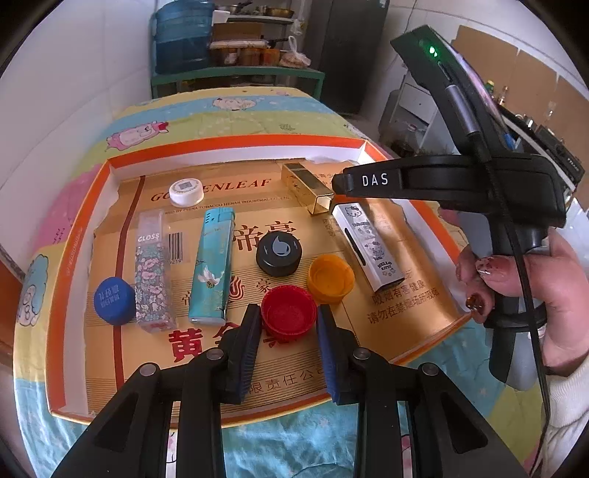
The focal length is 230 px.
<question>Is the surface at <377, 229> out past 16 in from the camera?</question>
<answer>no</answer>
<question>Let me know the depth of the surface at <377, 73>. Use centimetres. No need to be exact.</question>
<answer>161 cm or so.</answer>
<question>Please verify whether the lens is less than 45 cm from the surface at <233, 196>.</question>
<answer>yes</answer>
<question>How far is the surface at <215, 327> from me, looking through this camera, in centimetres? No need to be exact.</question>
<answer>Looks like 12 cm.</answer>
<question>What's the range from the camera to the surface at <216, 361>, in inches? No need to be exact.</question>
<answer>Around 3 in.</answer>
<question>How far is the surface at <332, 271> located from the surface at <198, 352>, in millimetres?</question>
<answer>Close to 96 mm.</answer>
